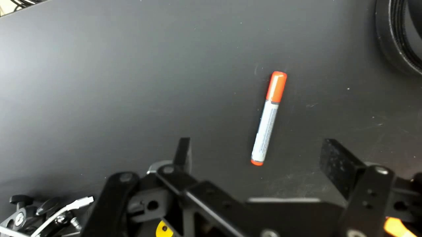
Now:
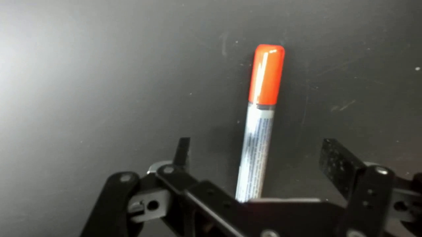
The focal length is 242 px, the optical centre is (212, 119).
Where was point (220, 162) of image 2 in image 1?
[244, 131]
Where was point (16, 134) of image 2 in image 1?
[130, 108]
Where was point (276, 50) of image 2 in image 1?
[282, 75]
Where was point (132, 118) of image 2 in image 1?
[200, 103]
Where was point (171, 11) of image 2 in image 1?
[231, 49]
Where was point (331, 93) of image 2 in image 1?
[306, 98]
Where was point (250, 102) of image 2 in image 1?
[267, 99]
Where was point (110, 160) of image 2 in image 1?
[183, 127]
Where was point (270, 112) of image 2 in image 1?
[277, 106]
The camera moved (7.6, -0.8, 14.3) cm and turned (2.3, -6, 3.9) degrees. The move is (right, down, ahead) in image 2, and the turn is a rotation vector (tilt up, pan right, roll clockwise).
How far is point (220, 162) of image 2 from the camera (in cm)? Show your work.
In image 1: (244, 131)
Lens distortion: small
Corrected for the turn = (244, 131) rotated by (-2.3, 6, -3.9) degrees = (271, 138)
Parallax in x = 271 - 220 = 51 px
Pixels from centre = 271 - 212 = 59 px
Depth = (focal length * move right - pixels from centre * move ahead) / parallax = (242 * 7.6 - 59 * 14.3) / 51 = (1839.2 - 843.7) / 51 = 995.5 / 51 = 19.5 cm
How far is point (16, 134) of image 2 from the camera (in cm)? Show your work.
In image 1: (130, 108)
Lens distortion: small
Corrected for the turn = (130, 108) rotated by (-2.3, 6, -3.9) degrees = (157, 122)
Parallax in x = 157 - 16 = 141 px
Pixels from centre = 157 - 212 = -55 px
Depth = (focal length * move right - pixels from centre * move ahead) / parallax = (242 * 7.6 - (-55) * 14.3) / 141 = (1839.2 - (-786.5)) / 141 = 2625.7 / 141 = 18.6 cm
